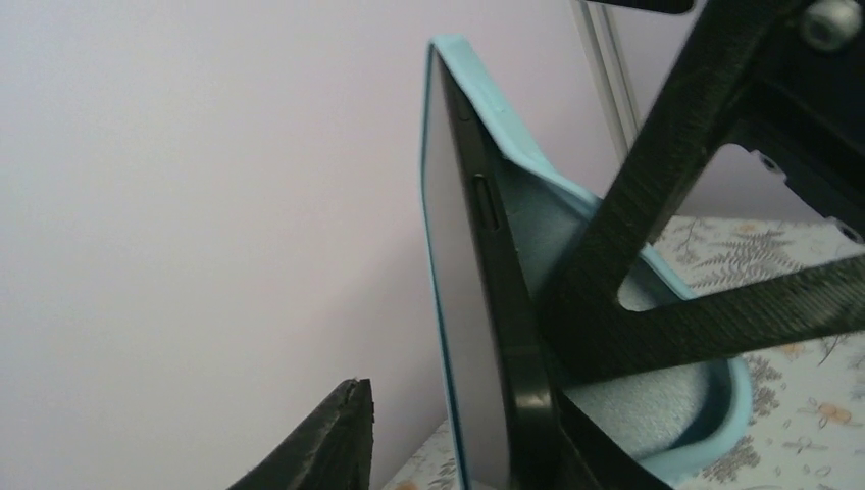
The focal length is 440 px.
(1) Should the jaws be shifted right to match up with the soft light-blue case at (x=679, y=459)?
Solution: Yep
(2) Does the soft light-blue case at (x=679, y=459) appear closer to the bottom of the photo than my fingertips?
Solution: Yep
